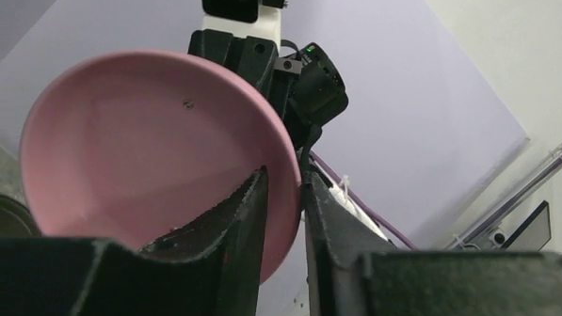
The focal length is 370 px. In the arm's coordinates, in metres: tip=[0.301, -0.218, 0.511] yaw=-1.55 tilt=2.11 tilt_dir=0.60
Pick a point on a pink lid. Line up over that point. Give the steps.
Pink lid: at (141, 138)
Where the gripper would land: (285, 177)
Error right in the picture ≈ -0.055 m
Error up in the picture ≈ 0.008 m
Picture right, in the arm's axes = (cos(yaw), sin(yaw)) = (cos(-1.55), sin(-1.55)) = (0.021, -1.000)
Picture up, in the arm's axes = (-sin(yaw), cos(yaw)) = (1.000, 0.021)
Move = error right × picture right + error up × picture up = -0.055 × (0.021, -1.000) + 0.008 × (1.000, 0.021) = (0.007, 0.055) m
Goal = tip + move = (0.301, -0.218) + (0.007, 0.055) = (0.308, -0.163) m
Distance to move = √(0.007² + 0.055²) = 0.055 m
Already lined up (within 0.02 m)? 0.055 ≥ 0.02, so no
